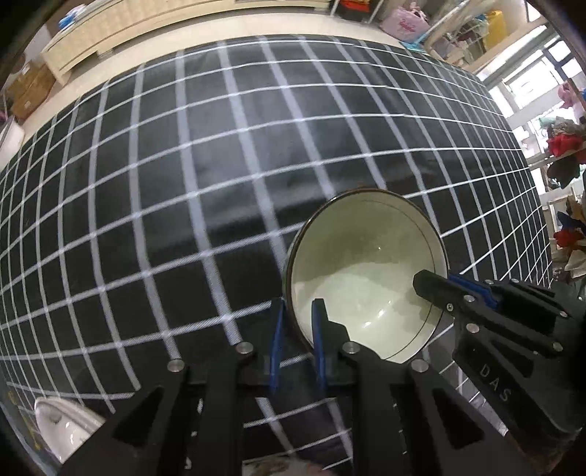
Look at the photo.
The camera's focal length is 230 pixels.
Input: Depth reading at the black tablecloth at pixel [183, 183] in inches? Just the number.
Output: 6.2
Input: distance camera the white bowl at pixel [366, 267]
(Unit: inches) Just the number.
Output: 6.4
Input: Does point [433, 110] appear deeper in the image than point [182, 328]?
Output: yes
Input: How far does the camera sit from point [311, 51] in inches? Just the number.
Output: 7.9
Input: Is point [222, 189] in excess of 3 inches from the lens?
Output: yes
Input: What depth would a depth sensor at the camera report for point [209, 358] in inches? Just the number.
Output: 5.6
